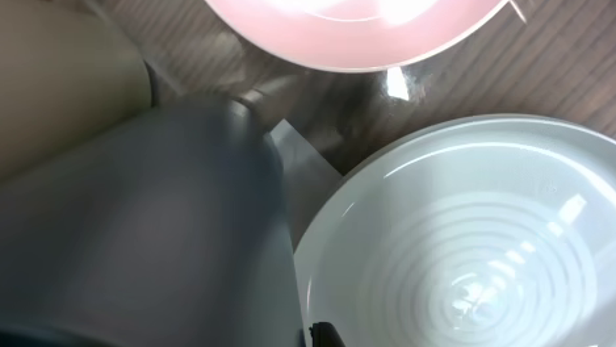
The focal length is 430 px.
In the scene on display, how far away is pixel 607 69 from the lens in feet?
0.645

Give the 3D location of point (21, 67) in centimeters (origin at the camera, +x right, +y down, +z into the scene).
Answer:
(-8.1, -3.0, 12.0)

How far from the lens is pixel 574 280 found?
0.204 meters

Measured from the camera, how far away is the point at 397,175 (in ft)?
0.628

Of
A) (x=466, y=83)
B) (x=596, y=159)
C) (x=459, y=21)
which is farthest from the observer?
(x=466, y=83)

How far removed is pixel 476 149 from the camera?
0.187m

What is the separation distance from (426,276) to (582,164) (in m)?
0.086

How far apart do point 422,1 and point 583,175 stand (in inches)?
4.12

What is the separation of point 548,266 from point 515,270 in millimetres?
15

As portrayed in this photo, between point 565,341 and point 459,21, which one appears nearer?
point 459,21

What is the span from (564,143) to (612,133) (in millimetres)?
45

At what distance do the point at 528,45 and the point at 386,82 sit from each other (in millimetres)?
66

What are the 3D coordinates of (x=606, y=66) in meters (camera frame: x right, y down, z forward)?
(0.137, -0.049, 0.197)

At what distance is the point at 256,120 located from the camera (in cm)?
21.3

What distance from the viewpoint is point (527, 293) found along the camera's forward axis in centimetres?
20.9

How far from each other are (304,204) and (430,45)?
108 millimetres

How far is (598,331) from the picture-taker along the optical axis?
0.207m

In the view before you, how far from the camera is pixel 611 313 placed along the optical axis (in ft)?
0.669

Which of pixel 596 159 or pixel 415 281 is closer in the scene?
pixel 596 159

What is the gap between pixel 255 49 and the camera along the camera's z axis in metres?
0.204

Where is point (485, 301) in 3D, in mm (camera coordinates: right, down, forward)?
(89, 64, 212)

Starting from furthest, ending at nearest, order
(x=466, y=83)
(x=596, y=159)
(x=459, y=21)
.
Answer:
(x=466, y=83), (x=596, y=159), (x=459, y=21)

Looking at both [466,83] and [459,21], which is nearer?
[459,21]
